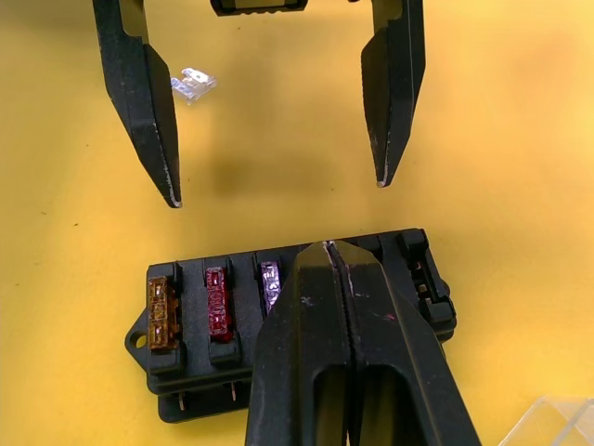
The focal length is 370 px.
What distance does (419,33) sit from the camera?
0.112m

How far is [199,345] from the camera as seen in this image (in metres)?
0.101

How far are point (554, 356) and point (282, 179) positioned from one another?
0.116 m

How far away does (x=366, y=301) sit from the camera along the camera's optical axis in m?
0.068

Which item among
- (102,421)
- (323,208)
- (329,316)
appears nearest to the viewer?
(329,316)

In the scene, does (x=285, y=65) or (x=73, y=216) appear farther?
(x=285, y=65)

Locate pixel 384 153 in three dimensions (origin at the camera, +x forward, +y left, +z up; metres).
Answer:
(0.123, -0.029, 0.022)

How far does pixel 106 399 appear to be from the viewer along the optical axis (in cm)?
11.1

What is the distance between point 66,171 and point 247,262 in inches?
3.34

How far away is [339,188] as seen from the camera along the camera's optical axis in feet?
0.485

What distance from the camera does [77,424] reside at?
107mm

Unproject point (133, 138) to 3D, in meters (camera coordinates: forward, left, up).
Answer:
(0.109, 0.049, 0.024)

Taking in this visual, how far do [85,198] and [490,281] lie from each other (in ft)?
0.508

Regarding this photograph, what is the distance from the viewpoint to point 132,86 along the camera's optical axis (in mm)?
105

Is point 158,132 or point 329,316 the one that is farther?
point 158,132

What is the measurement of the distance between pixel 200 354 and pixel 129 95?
0.250 ft

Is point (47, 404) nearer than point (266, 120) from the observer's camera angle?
Yes

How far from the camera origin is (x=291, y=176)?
14.8cm

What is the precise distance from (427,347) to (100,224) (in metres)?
0.120

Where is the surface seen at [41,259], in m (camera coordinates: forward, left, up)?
(0.127, 0.090, -0.014)

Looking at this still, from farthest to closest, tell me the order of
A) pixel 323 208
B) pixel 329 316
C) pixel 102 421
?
pixel 323 208
pixel 102 421
pixel 329 316

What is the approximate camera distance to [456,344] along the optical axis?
0.126m
